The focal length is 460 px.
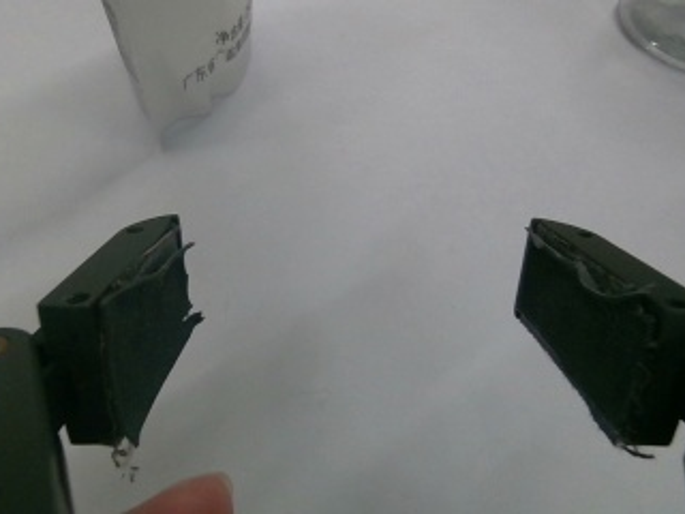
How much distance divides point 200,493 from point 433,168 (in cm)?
14.1

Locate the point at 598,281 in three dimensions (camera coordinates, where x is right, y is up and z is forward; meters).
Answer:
(0.044, -0.004, 0.081)

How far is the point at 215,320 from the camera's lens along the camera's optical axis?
0.465 feet

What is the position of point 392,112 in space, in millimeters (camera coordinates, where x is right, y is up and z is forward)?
(21, 62, 201)

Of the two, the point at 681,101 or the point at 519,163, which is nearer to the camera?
the point at 519,163

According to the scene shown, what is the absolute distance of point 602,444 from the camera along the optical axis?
0.14m

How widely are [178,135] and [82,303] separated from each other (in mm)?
125

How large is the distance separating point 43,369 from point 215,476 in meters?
0.07

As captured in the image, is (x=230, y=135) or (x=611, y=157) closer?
(x=230, y=135)

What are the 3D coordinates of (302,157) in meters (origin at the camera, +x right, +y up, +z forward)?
(-0.016, 0.039, 0.181)

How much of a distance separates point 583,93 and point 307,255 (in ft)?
0.55

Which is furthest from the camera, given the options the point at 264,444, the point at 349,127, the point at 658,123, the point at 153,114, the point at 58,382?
the point at 658,123

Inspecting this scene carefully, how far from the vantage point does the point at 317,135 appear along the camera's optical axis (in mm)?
187

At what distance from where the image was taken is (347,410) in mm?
135

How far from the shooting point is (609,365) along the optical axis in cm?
7.8

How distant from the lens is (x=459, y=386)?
0.474ft

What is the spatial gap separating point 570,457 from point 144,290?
0.13m

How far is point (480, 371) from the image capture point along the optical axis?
148mm

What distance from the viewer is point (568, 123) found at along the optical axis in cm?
21.5

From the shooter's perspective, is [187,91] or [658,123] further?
[658,123]

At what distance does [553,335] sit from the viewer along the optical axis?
9.1 cm

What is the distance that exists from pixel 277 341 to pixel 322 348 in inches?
0.55

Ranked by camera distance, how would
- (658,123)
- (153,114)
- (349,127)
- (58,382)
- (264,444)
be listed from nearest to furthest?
(58,382), (264,444), (153,114), (349,127), (658,123)
